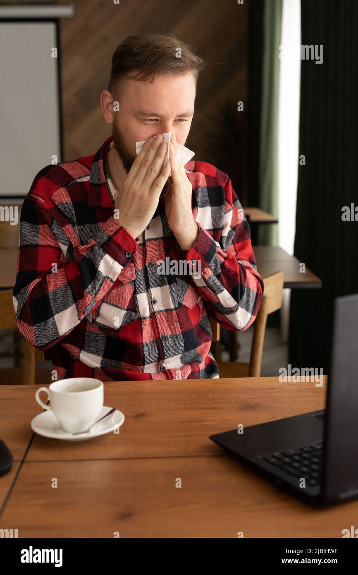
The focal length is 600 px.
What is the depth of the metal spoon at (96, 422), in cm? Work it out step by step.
Opposite edges: (74, 435), (115, 408)
True size across the view: about 8.2 cm
Apparent size = sqrt((115 - 74)^2 + (435 - 408)^2) = 49 px
Depth = focal length * true size / apparent size = 600 * 8.2 / 49 = 100.4 cm
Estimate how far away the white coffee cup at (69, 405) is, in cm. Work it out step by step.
Opposite edges: (35, 399), (103, 399)
True size across the view: about 10.4 cm
Apparent size = 103 - 35 = 68 px
Depth = focal length * true size / apparent size = 600 * 10.4 / 68 = 91.8 cm
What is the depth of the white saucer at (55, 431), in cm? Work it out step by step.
Opposite edges: (30, 428), (124, 421)
True size across the view: about 15.0 cm
Apparent size = sqrt((124 - 30)^2 + (428 - 421)^2) = 94 px
Depth = focal length * true size / apparent size = 600 * 15.0 / 94 = 95.7 cm
